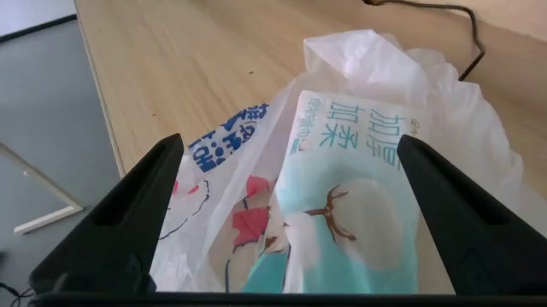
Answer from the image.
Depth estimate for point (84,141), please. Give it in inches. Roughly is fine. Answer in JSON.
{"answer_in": 57}
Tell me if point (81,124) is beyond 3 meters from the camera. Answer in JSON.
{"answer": false}
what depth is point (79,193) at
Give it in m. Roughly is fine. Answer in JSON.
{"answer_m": 1.25}
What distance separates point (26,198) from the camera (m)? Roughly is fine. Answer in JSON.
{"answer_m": 1.25}
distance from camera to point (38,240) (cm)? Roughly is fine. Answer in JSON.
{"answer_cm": 111}
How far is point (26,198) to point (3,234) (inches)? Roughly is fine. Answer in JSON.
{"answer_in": 7}
